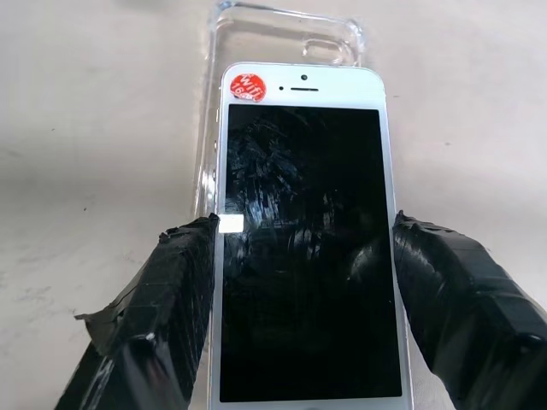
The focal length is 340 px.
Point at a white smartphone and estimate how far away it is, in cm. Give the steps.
Position in the image: (308, 325)
Opposite edges: (219, 236), (391, 236)
Span in the image = 391 − 219 = 172 px
Real span ≈ 5.1 cm
Depth = focal length × real span ÷ span in the image = 340 × 5.1 ÷ 172 = 10.1 cm
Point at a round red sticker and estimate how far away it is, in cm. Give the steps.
Position in the image: (248, 85)
Opposite edges: (231, 82), (265, 91)
Span in the image = √((265 − 231)² + (91 − 82)²) = 35 px
Real span ≈ 1.2 cm
Depth = focal length × real span ÷ span in the image = 340 × 1.2 ÷ 35 = 11.7 cm
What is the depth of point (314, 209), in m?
0.102
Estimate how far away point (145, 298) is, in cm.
6.0
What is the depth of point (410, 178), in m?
0.129
